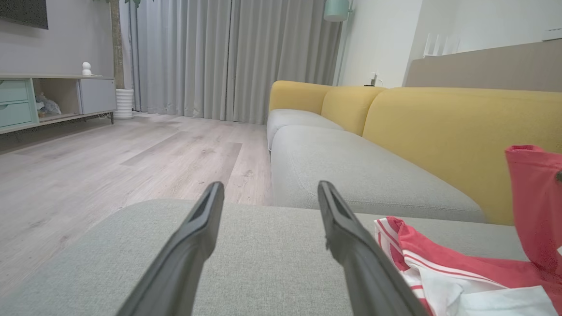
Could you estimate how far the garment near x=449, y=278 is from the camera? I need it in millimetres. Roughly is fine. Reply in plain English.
It's roughly 240 mm from the lens.
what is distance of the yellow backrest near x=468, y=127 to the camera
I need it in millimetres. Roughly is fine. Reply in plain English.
It's 823 mm away.
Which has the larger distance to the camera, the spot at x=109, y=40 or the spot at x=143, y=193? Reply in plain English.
I'd go with the spot at x=109, y=40.
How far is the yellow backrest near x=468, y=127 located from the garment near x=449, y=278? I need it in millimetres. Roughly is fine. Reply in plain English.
778 mm or so.
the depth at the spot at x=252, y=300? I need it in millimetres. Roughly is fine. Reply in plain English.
Its depth is about 223 mm.
